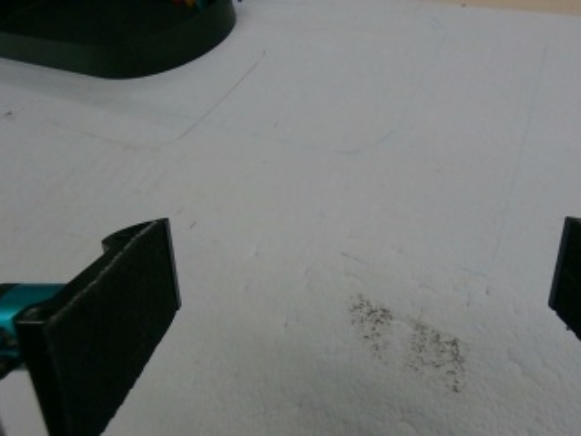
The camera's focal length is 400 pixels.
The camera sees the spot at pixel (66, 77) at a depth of 36cm.
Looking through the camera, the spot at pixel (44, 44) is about 35cm away.
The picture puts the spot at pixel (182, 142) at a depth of 27cm.
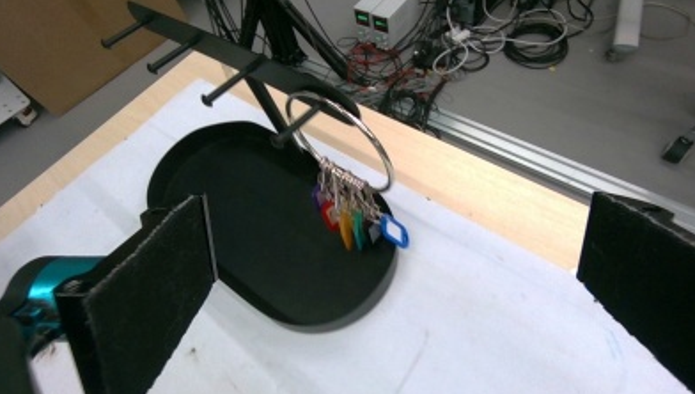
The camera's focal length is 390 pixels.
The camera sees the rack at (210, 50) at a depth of 29cm.
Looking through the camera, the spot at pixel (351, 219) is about 33cm away.
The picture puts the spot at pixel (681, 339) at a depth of 7cm.
